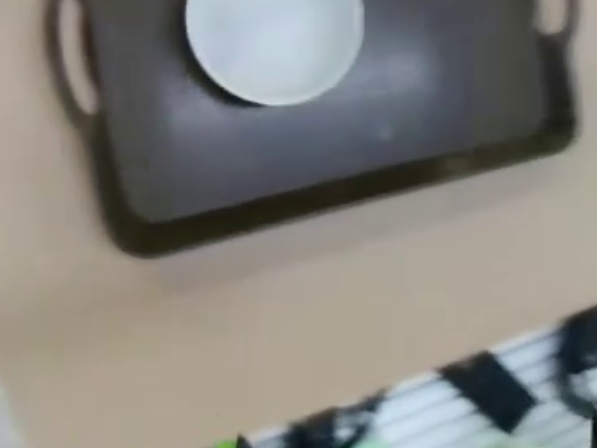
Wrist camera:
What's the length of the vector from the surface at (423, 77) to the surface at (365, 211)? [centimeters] 12.2 centimeters
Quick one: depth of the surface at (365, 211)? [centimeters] 50.2 centimeters
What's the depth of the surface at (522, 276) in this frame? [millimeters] 579 millimeters
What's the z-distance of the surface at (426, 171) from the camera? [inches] 20.1 inches
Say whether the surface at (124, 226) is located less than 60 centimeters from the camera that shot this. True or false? True
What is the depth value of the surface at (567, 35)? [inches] 21.8 inches
